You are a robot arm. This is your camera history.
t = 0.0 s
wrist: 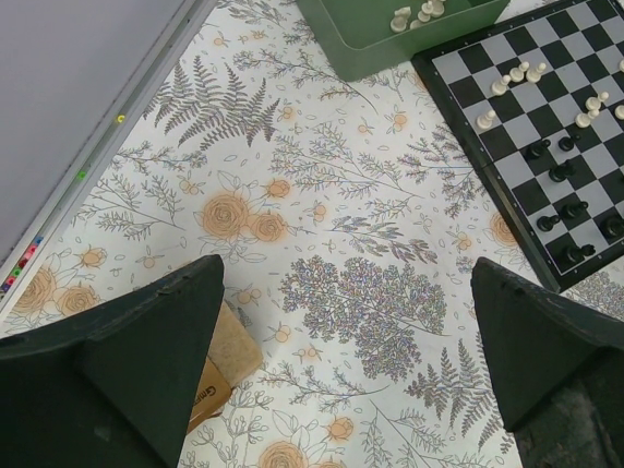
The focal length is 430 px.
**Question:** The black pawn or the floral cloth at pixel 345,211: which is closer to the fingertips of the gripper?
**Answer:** The floral cloth.

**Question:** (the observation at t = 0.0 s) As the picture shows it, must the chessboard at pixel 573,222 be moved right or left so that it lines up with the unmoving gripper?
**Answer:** Left.

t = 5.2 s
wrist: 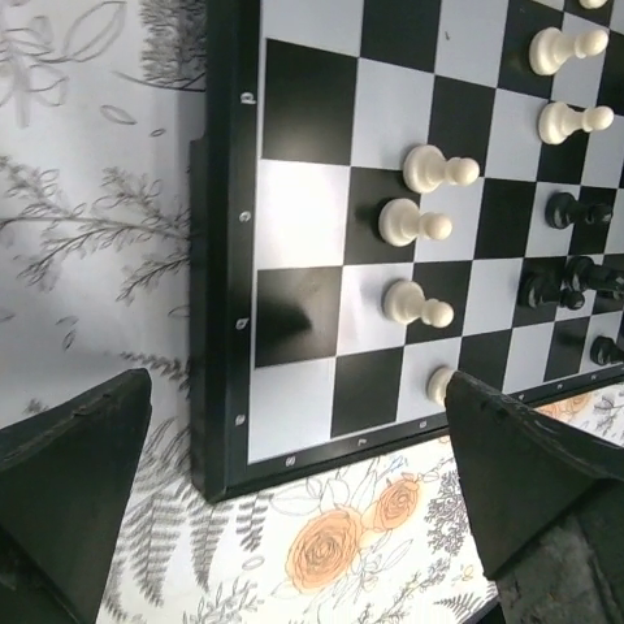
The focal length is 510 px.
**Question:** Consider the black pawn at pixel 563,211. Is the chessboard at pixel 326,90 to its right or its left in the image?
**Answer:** Left.

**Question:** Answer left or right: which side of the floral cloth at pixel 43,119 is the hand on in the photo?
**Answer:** Right.

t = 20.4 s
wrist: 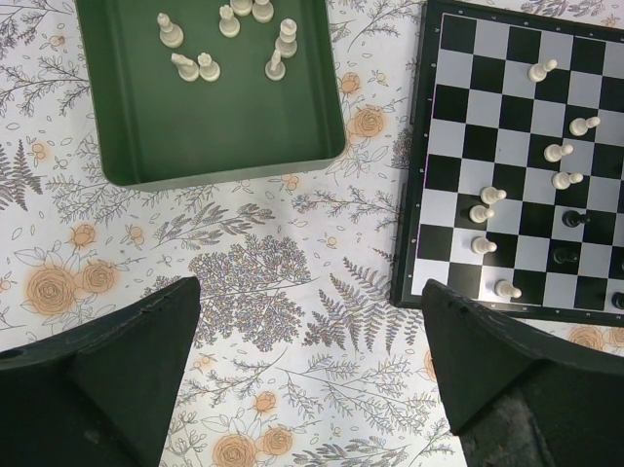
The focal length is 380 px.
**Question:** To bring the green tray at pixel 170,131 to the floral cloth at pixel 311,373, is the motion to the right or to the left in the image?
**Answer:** Right.

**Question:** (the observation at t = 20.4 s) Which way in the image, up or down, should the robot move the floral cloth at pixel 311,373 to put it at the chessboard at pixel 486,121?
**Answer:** Up.

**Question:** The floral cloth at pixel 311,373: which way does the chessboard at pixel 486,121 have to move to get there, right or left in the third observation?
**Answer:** Left.

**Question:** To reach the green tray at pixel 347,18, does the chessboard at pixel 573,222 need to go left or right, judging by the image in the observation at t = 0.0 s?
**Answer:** Left.

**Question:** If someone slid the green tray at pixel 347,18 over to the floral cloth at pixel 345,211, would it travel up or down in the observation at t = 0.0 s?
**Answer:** Down.

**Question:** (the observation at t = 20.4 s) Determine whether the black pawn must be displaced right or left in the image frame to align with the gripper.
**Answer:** Left.

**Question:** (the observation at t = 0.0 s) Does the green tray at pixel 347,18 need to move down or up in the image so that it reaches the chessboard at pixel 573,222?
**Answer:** Down.

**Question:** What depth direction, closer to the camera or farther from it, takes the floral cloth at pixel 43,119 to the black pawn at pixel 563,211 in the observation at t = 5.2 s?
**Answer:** Farther.

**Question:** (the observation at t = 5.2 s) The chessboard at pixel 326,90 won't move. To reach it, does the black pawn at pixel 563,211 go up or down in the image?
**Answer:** Up.

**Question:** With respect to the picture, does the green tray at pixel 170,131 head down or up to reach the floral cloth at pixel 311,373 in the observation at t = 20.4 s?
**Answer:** Down.

